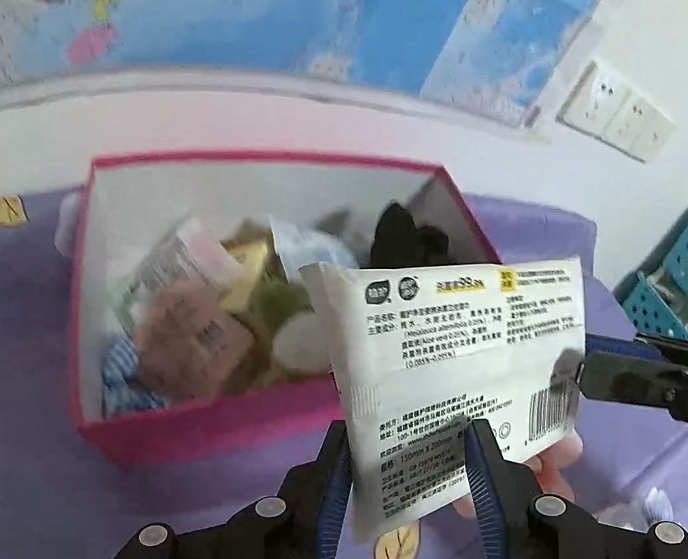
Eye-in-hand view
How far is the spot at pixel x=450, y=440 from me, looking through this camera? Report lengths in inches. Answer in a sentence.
In camera coordinates, the spot at pixel x=450, y=440 has a depth of 4.3 in.
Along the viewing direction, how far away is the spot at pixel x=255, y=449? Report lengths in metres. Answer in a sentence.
The spot at pixel x=255, y=449 has a depth from the camera of 0.242 m.
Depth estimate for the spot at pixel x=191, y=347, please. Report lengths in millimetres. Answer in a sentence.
The z-distance from the camera to the spot at pixel x=191, y=347 is 237 mm.
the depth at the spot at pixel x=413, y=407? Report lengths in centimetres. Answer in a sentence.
The spot at pixel x=413, y=407 has a depth from the camera of 10.3 cm.
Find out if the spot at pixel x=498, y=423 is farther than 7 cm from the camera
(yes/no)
Yes
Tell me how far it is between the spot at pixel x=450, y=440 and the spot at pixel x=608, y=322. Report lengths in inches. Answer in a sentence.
The distance of the spot at pixel x=450, y=440 from the spot at pixel x=608, y=322 is about 18.9 in.
